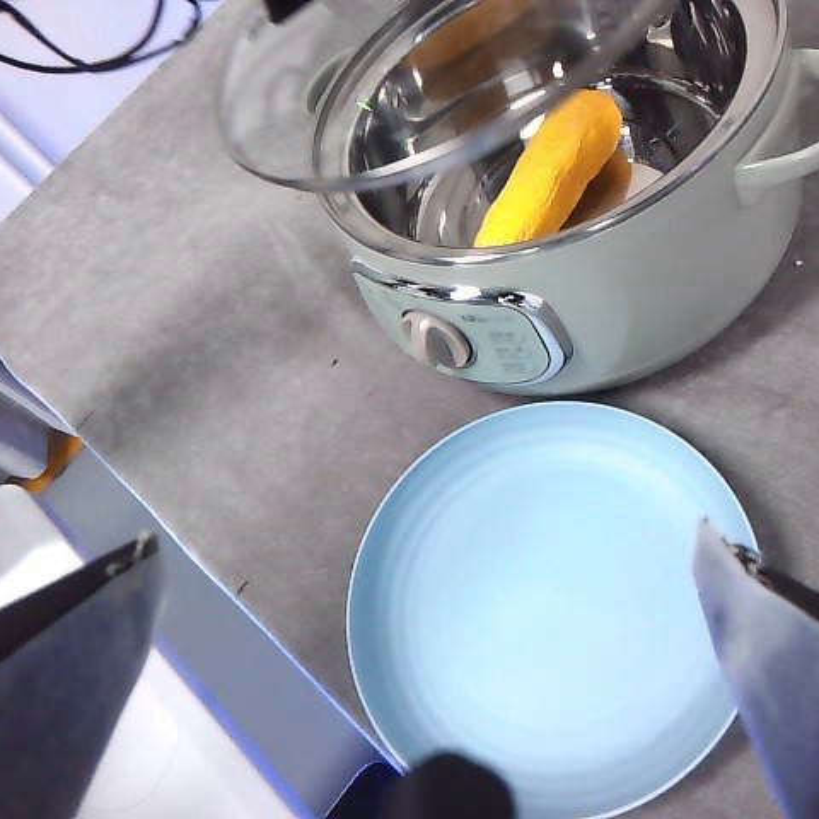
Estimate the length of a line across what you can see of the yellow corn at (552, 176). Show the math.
True size ≈ 4.1 cm
Edges: (521, 155), (581, 197)
Size in pixels = √((581 − 521)² + (197 − 155)²) = 73 px
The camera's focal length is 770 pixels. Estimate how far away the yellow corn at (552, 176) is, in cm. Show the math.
Depth = focal length × true size / size in pixels = 770 × 4.1 / 73 = 43.2 cm
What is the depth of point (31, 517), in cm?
69.6
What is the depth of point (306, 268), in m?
0.582
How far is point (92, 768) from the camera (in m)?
0.104
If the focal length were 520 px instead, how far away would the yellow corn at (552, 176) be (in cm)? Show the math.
Depth = focal length × true size / size in pixels = 520 × 4.1 / 73 = 29.2 cm
